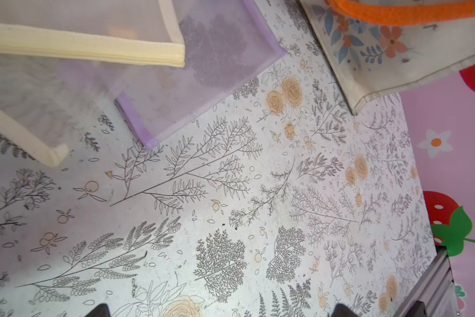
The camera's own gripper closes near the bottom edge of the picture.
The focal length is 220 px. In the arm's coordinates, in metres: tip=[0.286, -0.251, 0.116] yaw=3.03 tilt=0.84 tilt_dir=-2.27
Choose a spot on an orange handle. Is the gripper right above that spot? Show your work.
Orange handle: at (400, 16)
Spot straight below the gripper: (156, 274)
Error right in the picture ≈ 0.187 m
Error up in the picture ≈ 0.223 m
Picture right, in the arm's axes = (cos(yaw), sin(yaw)) = (cos(3.03), sin(3.03)) = (-0.994, 0.111)
Picture up, in the arm's axes = (-sin(yaw), cos(yaw)) = (-0.111, -0.994)
Move = error right × picture right + error up × picture up = 0.187 × (-0.994, 0.111) + 0.223 × (-0.111, -0.994) = (-0.211, -0.201) m
Target = tip + move = (0.286, -0.251) + (-0.211, -0.201) = (0.075, -0.452) m
Length of the move = √((-0.211)² + (-0.201)²) = 0.291 m
Lined up (within 0.02 m)? 0.291 ≥ 0.02, so no
